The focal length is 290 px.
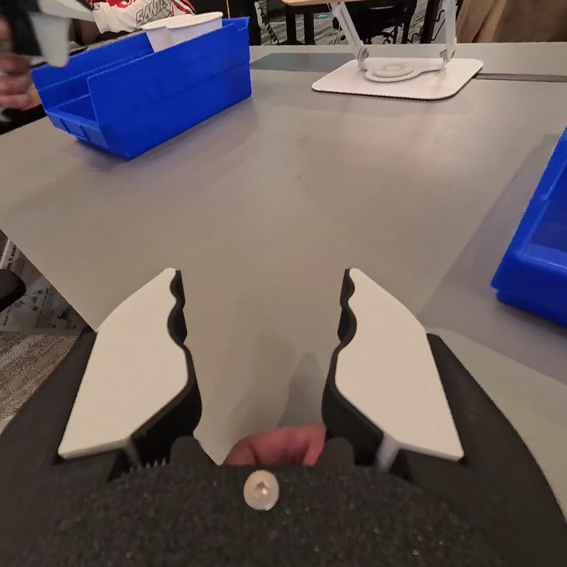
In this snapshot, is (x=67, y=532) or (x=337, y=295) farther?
(x=337, y=295)

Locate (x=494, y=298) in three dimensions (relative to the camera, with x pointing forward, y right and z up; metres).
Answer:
(0.195, 0.135, -0.010)

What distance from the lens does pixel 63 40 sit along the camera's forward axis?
0.990 ft

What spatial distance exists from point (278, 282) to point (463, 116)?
13.07 inches

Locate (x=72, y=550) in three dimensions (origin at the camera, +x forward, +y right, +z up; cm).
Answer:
(4.0, -3.1, -3.9)

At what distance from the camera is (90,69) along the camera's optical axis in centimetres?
47.9

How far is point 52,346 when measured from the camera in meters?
1.103

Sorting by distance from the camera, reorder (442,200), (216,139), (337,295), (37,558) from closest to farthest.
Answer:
(37,558), (337,295), (442,200), (216,139)

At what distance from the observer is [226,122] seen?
458mm

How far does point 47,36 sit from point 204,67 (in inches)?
7.74

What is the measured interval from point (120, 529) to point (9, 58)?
45.4 centimetres

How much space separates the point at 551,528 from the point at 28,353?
4.962ft

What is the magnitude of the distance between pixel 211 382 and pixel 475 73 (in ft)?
1.825

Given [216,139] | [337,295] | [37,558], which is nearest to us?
[37,558]

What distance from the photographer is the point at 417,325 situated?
0.308 feet

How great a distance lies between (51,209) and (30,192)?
0.257 feet

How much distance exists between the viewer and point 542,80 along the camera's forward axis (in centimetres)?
41.1

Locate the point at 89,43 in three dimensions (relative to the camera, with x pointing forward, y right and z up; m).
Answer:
(0.984, -0.676, 0.833)

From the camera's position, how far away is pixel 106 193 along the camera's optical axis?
1.154 feet

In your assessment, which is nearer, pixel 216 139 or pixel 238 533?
pixel 238 533

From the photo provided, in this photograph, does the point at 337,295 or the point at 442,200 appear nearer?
the point at 337,295

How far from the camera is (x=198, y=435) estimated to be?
155mm

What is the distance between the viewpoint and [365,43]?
8.229ft
